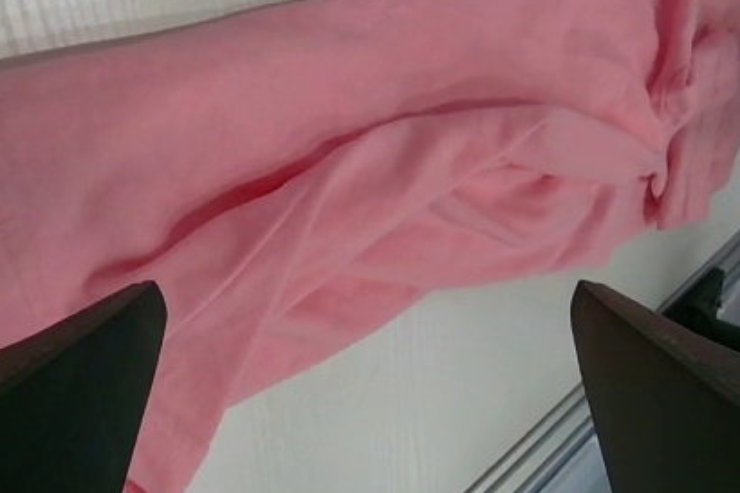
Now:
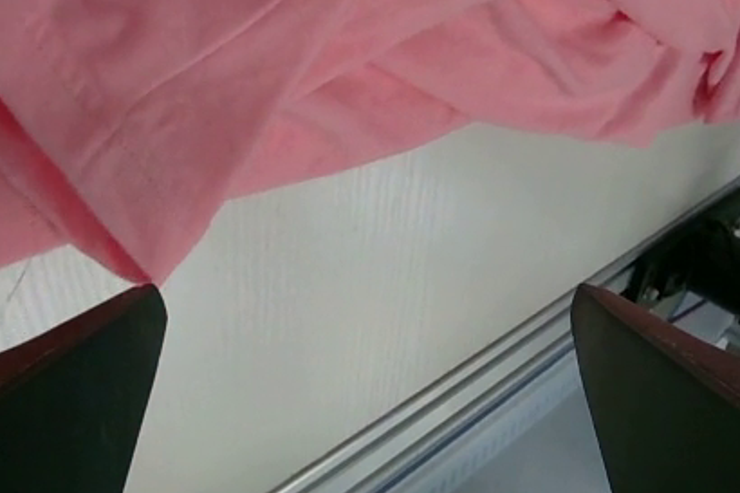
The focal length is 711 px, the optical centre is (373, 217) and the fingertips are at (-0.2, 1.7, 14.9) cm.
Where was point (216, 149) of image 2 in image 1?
[207, 386]
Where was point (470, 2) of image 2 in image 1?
[404, 216]
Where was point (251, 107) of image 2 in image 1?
[231, 348]
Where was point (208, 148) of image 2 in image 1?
[200, 387]
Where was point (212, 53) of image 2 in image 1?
[194, 317]
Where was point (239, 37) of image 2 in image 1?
[214, 300]
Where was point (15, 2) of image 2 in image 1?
[37, 317]
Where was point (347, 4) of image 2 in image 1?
[300, 250]
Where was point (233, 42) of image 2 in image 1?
[210, 305]
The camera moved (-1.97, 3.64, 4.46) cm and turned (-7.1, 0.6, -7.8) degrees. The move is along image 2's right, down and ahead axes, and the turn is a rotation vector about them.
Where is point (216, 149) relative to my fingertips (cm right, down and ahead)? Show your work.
In image 1: (207, 386)
Lens distortion: small
Corrected for the turn = (207, 386) rotated by (7.1, -0.6, 7.8) degrees = (187, 272)
Parallax in y = 272 - 149 = 123 px
Pixels from centre = 272 - 217 = 55 px
Depth = (focal length * move down - pixels from centre * move ahead) / parallax = (711 * 3.64 - 55 * 4.46) / 123 = (2588.04 - 245.3) / 123 = 2342.74 / 123 = 19.0 cm
Right of the camera = (x - centre x) * depth / focal length = (216 - 373) * 19.0 / 711 = -4.2 cm
Down from the camera = (y - centre y) * depth / focal length = (149 - 217) * 19.0 / 711 = -1.8 cm
From the fingertips = (right, down, depth) - fingertips = (-4.2, -1.8, 19.0) - (-0.2, 1.7, 14.9) = (-4.0, -3.5, 4.1) cm
Is that point where the fingertips would close? no
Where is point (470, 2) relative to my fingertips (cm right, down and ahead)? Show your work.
In image 1: (404, 216)
Lens distortion: small
Corrected for the turn = (404, 216) rotated by (7.1, -0.6, 7.8) degrees = (403, 131)
Parallax in y = 131 - 2 = 129 px
Pixels from centre = 131 - 217 = -86 px
Depth = (focal length * move down - pixels from centre * move ahead) / parallax = (711 * 3.64 - (-86) * 4.46) / 129 = (2588.04 - (-383.56)) / 129 = 2971.6 / 129 = 23.0 cm
Right of the camera = (x - centre x) * depth / focal length = (470 - 373) * 23.0 / 711 = 3.1 cm
Down from the camera = (y - centre y) * depth / focal length = (2 - 217) * 23.0 / 711 = -7.0 cm
From the fingertips = (right, down, depth) - fingertips = (3.1, -7.0, 23.0) - (-0.2, 1.7, 14.9) = (3.3, -8.7, 8.1) cm
Is that point where the fingertips would close? no
